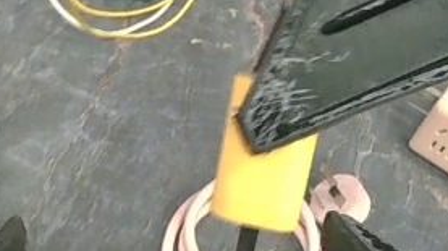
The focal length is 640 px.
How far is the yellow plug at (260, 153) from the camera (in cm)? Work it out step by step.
Actual span ≈ 2.6 cm
Opposite edges: (223, 147), (312, 163)
Span in the image = sqrt((312 - 223)^2 + (163 - 147)^2) = 90 px
Depth = focal length * actual span / span in the image = 640 * 2.6 / 90 = 18.5 cm
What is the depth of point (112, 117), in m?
0.440
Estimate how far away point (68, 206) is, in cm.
39.6
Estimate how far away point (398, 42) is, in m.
0.162
